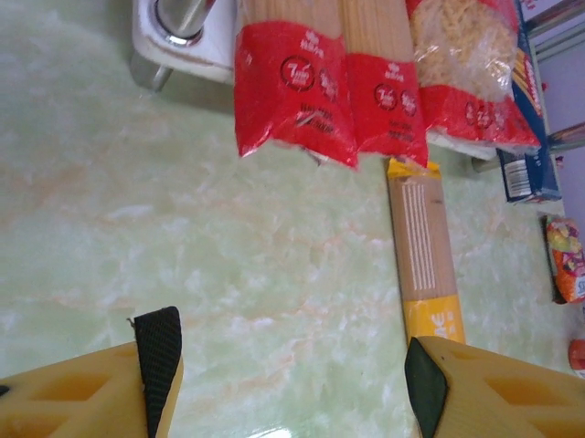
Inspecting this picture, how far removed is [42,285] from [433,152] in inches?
16.93

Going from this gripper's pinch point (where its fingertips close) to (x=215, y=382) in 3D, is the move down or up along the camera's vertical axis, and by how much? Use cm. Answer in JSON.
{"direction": "down", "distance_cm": 8.3}

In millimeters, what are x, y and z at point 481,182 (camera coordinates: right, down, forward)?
(276, -52, 521)

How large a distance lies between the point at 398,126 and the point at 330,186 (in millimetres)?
95

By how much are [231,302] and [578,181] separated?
31.05 inches

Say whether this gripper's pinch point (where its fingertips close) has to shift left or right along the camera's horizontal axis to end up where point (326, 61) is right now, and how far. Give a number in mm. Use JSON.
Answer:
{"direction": "right", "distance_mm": 20}

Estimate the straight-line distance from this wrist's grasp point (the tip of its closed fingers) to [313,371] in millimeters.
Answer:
220

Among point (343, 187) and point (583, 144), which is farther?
point (583, 144)

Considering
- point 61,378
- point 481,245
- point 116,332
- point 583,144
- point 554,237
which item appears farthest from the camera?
point 554,237

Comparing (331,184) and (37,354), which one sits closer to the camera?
(37,354)

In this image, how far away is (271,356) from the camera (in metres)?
0.273

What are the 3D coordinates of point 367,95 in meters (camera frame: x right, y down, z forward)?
(0.054, -0.088, 0.256)

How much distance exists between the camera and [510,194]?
399 mm

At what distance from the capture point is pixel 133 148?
9.41 inches

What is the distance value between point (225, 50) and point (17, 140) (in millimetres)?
129

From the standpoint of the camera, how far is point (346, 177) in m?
0.355

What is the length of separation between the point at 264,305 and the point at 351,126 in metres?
0.147

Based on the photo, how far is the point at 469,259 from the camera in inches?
18.28

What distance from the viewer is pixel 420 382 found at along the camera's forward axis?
0.086 m

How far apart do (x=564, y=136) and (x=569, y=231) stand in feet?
0.925

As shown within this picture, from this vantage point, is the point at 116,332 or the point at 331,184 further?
the point at 331,184

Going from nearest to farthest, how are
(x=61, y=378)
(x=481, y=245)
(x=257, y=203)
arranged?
(x=61, y=378), (x=257, y=203), (x=481, y=245)

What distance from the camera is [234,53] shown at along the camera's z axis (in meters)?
0.217

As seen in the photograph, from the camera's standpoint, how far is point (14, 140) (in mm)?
201

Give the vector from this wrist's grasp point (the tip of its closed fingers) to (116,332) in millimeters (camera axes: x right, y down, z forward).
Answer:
(-107, 39, 119)

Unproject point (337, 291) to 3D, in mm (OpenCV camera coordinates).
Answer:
(41, 65, 323)

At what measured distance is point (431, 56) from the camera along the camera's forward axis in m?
0.315
